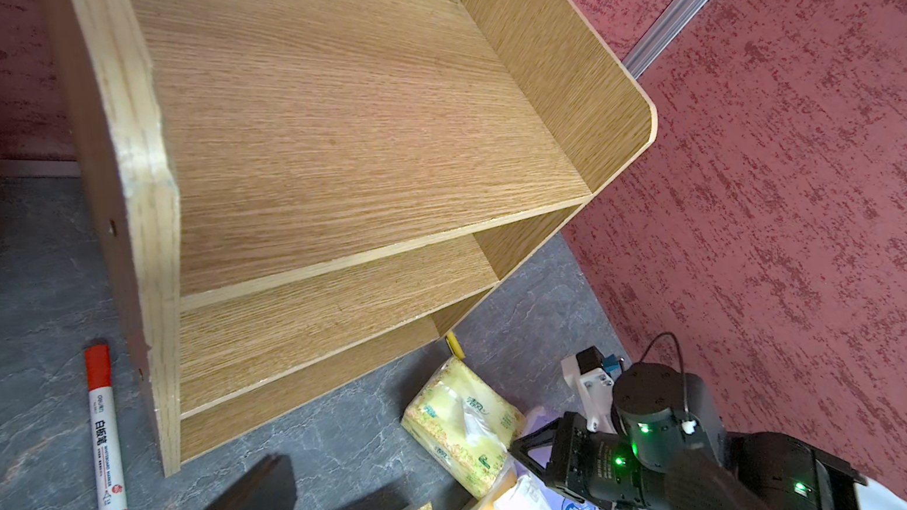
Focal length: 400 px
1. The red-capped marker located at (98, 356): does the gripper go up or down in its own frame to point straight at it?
down
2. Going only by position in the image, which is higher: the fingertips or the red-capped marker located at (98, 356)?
the red-capped marker located at (98, 356)
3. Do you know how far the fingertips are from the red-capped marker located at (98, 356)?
roughly 43.8cm
